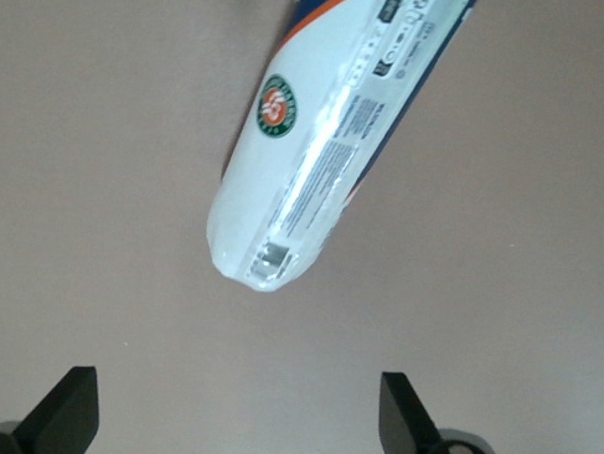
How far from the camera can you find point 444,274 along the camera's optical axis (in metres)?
0.383

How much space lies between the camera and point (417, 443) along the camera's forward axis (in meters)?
0.118

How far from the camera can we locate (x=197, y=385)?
49.0 cm

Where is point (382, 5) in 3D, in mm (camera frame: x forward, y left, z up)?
(190, -32, 87)

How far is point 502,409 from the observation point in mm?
502

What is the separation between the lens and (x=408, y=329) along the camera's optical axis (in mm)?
426

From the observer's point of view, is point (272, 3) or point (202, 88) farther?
point (202, 88)

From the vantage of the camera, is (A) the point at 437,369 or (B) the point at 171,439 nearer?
(A) the point at 437,369

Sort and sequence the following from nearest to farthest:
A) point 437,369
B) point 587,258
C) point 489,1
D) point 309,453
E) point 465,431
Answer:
1. point 489,1
2. point 587,258
3. point 437,369
4. point 465,431
5. point 309,453

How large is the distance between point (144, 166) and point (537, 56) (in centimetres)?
25.2

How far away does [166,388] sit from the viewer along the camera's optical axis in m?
0.497

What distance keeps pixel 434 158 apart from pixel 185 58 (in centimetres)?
16.9

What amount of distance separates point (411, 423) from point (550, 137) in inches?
9.75

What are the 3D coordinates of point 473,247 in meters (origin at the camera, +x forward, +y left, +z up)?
(0.365, -0.126, -0.015)

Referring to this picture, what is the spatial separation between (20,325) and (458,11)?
44.6cm

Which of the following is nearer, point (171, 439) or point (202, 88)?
point (202, 88)

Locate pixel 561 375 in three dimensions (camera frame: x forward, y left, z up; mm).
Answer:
(463, -240, -137)

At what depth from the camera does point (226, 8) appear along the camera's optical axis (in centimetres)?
25.9

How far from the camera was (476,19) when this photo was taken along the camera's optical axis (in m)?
0.263

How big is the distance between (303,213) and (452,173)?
124 mm

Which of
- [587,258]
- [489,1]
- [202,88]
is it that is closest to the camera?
[489,1]

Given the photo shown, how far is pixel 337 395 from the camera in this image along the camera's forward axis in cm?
49.4

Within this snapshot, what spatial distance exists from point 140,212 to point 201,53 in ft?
0.434
